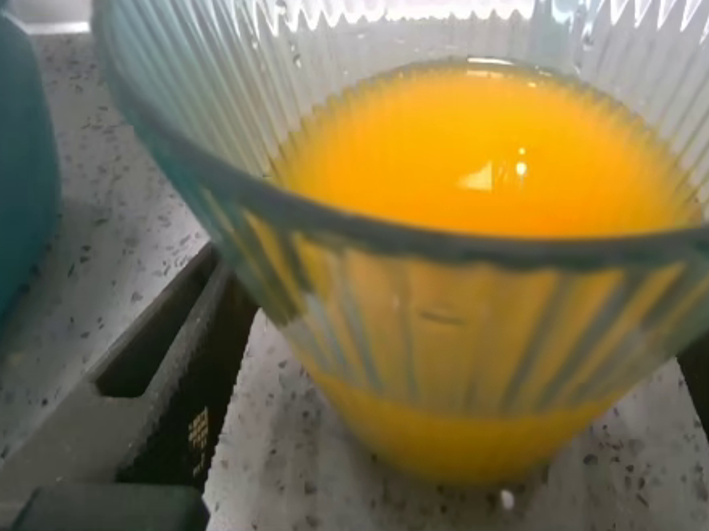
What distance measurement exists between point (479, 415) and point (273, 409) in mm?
84

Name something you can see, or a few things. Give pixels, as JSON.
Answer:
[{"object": "liquid", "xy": [485, 148]}]

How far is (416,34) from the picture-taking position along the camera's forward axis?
0.12 metres

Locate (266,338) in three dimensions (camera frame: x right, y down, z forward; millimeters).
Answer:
(-24, 21, 151)

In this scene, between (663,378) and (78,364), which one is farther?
(78,364)

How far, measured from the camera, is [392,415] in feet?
0.25

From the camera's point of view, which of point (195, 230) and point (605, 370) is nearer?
point (605, 370)

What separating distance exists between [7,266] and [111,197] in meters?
0.05

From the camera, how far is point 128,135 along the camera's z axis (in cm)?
20.6

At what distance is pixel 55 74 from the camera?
23.3 centimetres

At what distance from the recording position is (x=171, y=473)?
0.264ft

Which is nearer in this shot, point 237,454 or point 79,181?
point 237,454

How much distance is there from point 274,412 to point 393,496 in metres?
0.04

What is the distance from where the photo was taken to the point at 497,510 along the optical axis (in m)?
0.12

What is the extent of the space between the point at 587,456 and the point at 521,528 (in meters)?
0.02

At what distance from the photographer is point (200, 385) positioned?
9.0 centimetres

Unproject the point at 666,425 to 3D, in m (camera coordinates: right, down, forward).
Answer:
(0.079, 0.041, 0.125)

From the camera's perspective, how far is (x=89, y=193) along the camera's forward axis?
192 millimetres
